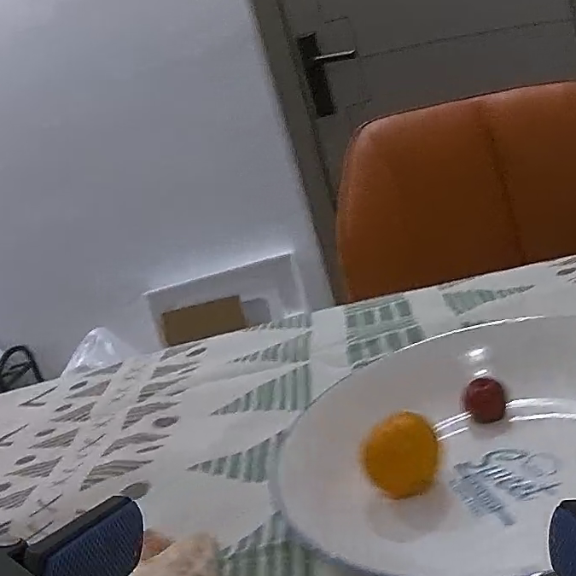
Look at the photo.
For the yellow fruit at column 402, row 443, the width is 35 mm.
The small red fruit at column 483, row 397 has a depth from the camera of 327 mm.
Looking through the camera, the yellow fruit at column 402, row 443 is about 272 mm away.
